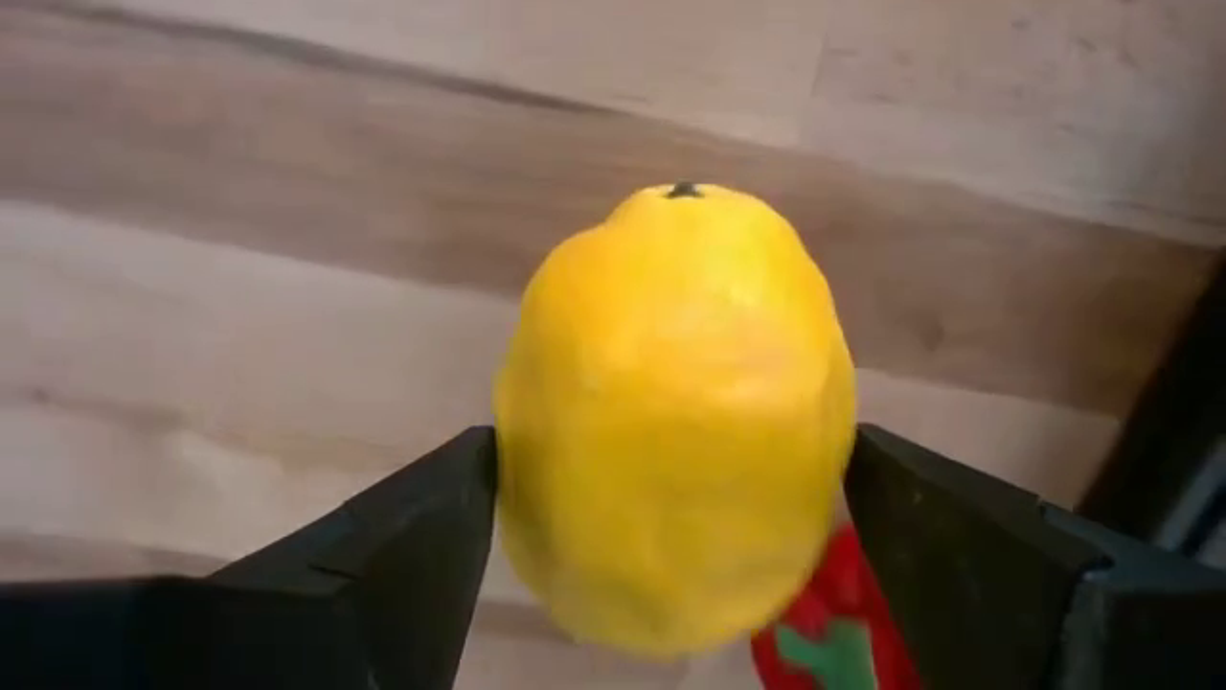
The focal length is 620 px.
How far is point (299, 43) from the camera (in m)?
0.120
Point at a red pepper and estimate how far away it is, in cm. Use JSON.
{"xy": [824, 643], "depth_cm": 14.4}
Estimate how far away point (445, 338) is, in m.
0.145
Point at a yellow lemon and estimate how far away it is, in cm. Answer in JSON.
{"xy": [671, 413], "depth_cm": 8.6}
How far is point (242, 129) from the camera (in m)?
0.126
